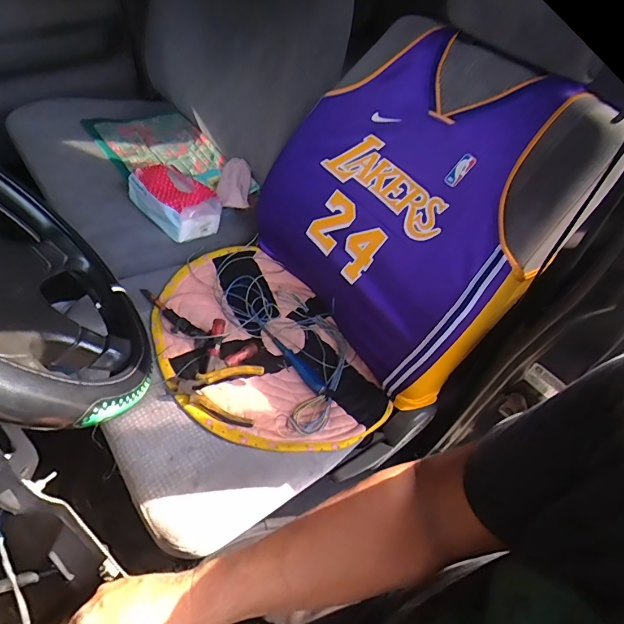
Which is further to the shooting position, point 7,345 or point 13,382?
point 7,345

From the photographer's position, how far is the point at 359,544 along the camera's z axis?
393 mm

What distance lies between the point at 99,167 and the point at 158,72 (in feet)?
1.506

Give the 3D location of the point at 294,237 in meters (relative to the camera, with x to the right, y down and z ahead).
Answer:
(-0.035, -0.145, 0.845)

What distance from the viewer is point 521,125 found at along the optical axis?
0.652 metres

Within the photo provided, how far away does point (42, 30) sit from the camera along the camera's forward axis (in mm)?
1189

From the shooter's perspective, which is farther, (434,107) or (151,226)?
(151,226)

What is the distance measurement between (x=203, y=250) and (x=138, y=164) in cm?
37.7

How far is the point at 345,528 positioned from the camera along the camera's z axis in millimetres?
394

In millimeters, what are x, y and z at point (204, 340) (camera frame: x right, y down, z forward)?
(-189, 50, 768)

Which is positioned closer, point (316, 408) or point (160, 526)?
point (160, 526)

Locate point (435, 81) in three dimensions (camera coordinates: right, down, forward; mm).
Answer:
(195, -363, 687)

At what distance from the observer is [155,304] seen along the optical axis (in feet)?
2.689

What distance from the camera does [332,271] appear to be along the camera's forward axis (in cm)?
79.9

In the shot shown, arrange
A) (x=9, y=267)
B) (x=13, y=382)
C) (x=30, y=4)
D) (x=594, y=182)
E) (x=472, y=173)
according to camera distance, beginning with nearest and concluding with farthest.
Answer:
(x=13, y=382) < (x=9, y=267) < (x=594, y=182) < (x=472, y=173) < (x=30, y=4)

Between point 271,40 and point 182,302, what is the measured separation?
566 mm

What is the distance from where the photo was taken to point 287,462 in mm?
674

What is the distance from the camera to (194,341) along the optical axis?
77.1 centimetres

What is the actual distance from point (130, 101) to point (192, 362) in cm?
105.4

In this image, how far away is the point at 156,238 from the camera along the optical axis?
950 mm

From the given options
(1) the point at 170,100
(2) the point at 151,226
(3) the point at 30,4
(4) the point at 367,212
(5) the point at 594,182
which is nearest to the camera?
(5) the point at 594,182

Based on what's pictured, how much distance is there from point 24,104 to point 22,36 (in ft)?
0.556

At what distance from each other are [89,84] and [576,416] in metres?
1.550
